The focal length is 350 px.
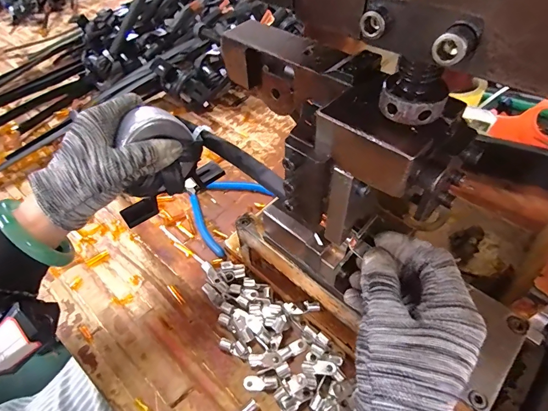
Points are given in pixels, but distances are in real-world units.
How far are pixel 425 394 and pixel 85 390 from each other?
0.407 meters

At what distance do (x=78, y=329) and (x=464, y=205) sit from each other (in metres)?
0.477

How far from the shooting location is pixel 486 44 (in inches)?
4.70

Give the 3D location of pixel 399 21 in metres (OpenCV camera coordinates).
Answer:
(0.048, -0.071, 0.136)

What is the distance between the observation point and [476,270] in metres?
0.375

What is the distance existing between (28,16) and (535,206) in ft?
3.849

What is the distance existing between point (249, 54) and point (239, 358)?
0.274 meters

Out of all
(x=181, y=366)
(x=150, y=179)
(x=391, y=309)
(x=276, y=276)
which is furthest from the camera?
(x=276, y=276)

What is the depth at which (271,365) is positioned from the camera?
322 mm

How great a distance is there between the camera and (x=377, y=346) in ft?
0.651

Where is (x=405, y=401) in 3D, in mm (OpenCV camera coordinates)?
(67, 101, 182)

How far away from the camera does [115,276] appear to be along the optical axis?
400 millimetres

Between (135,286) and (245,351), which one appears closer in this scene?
(245,351)

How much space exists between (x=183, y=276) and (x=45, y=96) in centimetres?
46.0

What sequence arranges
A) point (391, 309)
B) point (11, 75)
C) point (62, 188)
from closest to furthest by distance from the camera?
point (391, 309)
point (62, 188)
point (11, 75)

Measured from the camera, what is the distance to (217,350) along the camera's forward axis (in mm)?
343

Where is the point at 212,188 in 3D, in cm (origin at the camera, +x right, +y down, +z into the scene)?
(-8.6, -2.4, 47.9)

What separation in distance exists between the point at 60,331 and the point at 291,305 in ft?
0.808

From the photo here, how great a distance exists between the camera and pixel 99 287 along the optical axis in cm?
39.0

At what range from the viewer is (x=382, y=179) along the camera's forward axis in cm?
17.6

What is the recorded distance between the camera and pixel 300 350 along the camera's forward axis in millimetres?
342

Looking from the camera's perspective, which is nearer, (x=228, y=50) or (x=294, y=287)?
(x=228, y=50)

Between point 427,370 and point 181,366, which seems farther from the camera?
point 181,366
